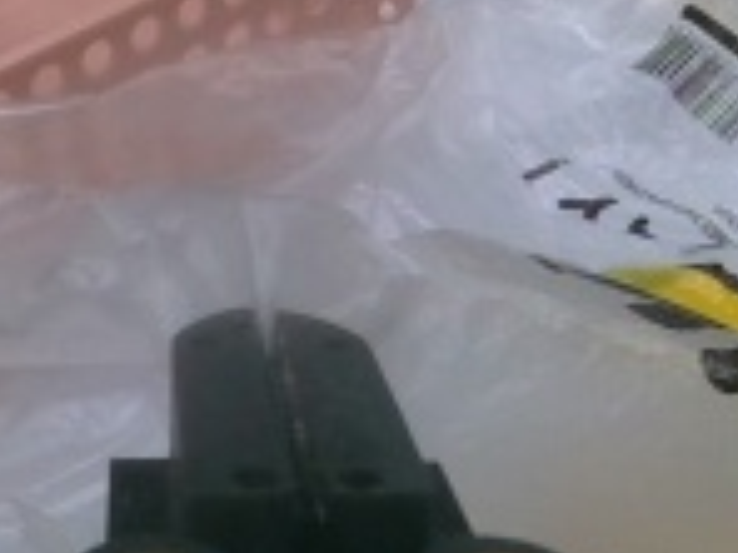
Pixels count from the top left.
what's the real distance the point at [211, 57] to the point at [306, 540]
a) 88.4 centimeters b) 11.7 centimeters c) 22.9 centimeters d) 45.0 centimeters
c)
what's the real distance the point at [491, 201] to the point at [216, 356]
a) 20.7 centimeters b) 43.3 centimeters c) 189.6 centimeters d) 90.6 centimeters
a)
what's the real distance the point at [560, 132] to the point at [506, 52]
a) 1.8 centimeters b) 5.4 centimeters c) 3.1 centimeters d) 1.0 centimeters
c)
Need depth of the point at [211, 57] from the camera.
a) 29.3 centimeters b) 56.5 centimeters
a)
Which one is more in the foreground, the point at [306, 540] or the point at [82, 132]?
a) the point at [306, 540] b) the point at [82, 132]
a)
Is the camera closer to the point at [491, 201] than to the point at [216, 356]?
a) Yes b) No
b)
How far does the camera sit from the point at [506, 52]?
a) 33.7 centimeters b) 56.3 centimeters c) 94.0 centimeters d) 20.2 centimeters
a)
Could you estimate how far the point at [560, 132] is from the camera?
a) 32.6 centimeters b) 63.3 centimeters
a)
